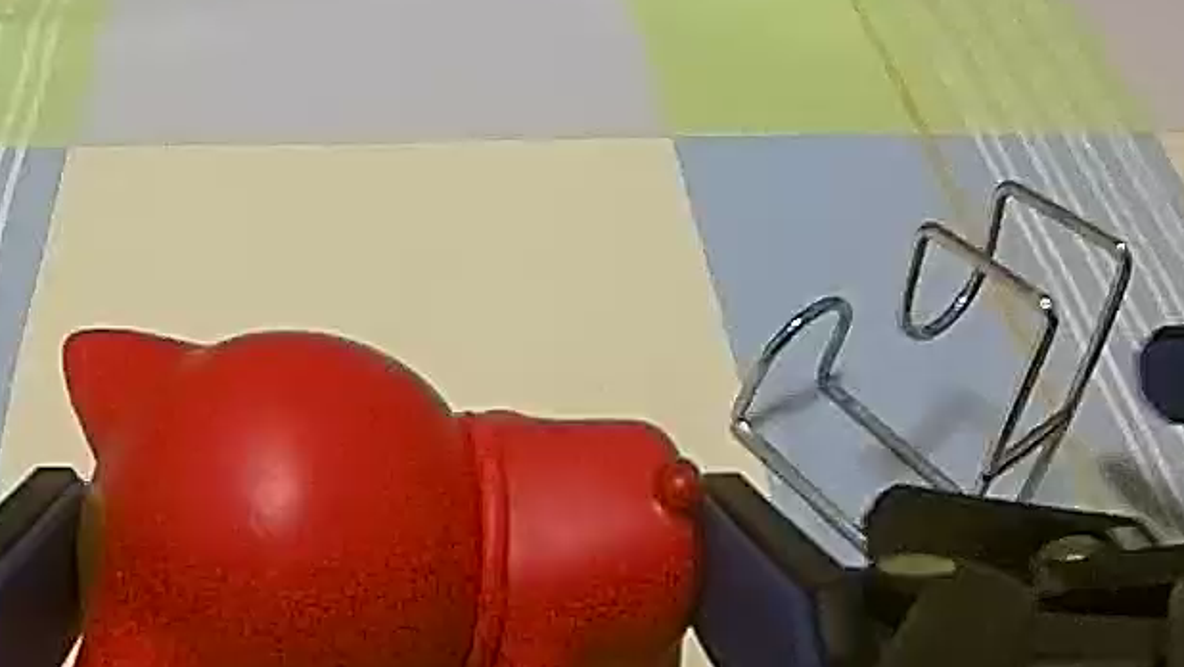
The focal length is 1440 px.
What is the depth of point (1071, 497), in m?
0.260
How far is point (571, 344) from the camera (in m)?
0.289
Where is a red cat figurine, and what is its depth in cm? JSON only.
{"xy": [318, 560], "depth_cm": 12.4}
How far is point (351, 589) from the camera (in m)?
0.125
